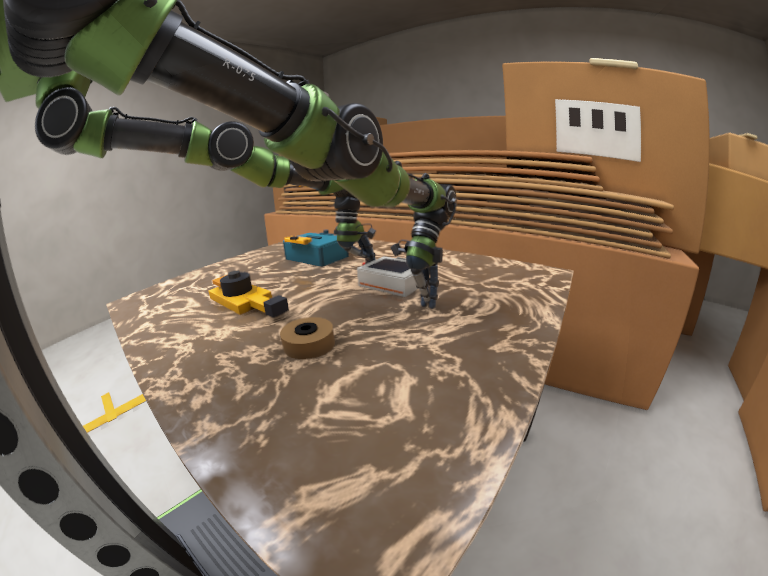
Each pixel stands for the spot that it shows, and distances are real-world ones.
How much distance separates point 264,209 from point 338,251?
127.59 inches

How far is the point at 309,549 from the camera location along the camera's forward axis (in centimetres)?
23.3

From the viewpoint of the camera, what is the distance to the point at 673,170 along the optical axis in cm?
97.6

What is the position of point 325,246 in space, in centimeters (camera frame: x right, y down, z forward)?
(-20.4, -14.5, 107.5)

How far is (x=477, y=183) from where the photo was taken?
4.776 ft

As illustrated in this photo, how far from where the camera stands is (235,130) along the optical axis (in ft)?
1.763

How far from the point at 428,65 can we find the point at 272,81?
389.5 cm

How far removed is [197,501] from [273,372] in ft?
2.064

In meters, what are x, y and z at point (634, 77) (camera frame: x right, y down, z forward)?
(1.208, -1.015, 0.923)

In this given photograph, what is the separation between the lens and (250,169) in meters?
0.600

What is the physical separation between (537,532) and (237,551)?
3.076 ft

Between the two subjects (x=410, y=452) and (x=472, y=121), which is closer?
(x=410, y=452)

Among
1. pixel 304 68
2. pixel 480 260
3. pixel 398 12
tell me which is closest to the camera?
pixel 480 260

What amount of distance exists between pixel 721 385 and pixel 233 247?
16.095 ft

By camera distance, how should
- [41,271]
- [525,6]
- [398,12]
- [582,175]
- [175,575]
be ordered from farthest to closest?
[398,12]
[525,6]
[41,271]
[582,175]
[175,575]

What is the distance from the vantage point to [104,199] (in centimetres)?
218.7

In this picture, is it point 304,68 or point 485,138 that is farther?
point 304,68

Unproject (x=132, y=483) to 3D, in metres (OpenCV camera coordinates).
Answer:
(-1.114, 0.866, 0.878)

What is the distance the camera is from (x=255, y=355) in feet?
1.891

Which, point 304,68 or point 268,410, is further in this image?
point 304,68

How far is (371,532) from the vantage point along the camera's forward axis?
0.835ft

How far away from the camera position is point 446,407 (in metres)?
0.431

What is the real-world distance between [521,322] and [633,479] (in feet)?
3.332
